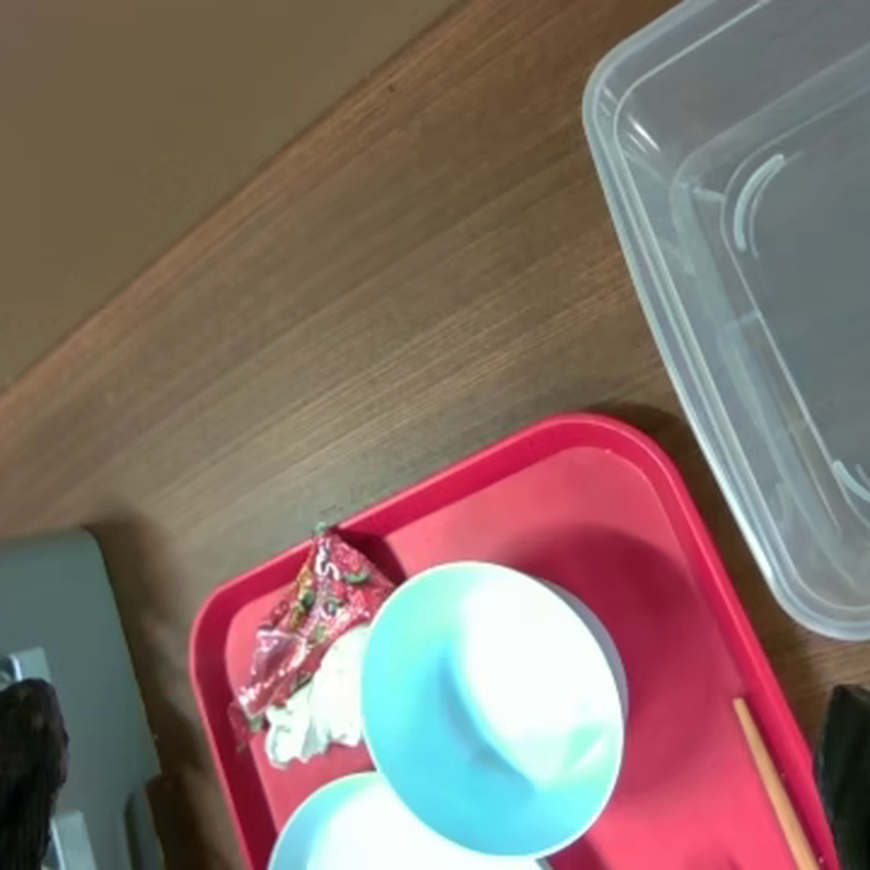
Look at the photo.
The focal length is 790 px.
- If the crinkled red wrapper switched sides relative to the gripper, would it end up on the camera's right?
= yes
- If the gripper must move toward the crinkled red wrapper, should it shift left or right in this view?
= left
